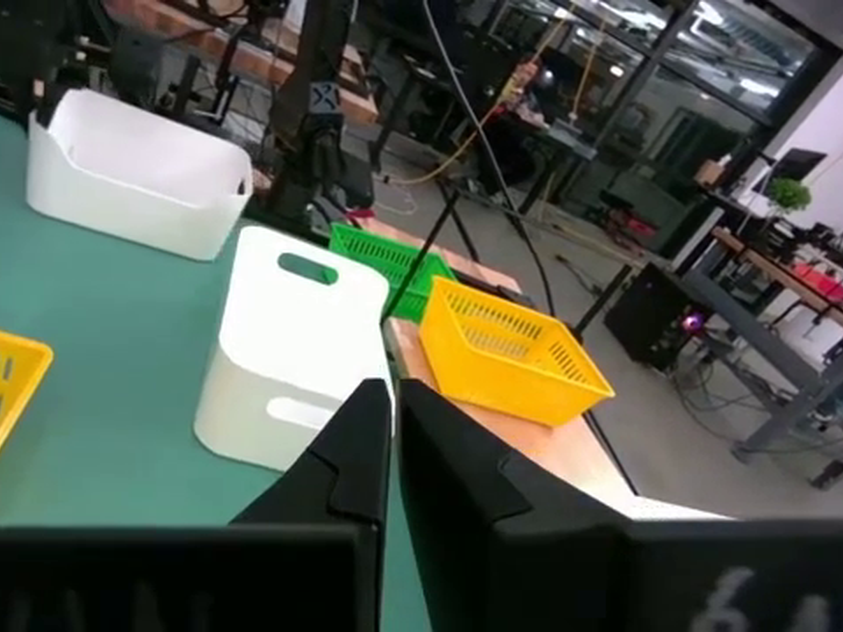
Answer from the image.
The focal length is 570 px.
The real width of the white basket seen at (132, 155) is roughly 18 cm.
The yellow basket seen at (511, 362) measures 16 cm across.
In this photo, of the yellow basket seen at (511, 362) and the white basket seen at (132, 155), the one closer to the camera is the yellow basket.
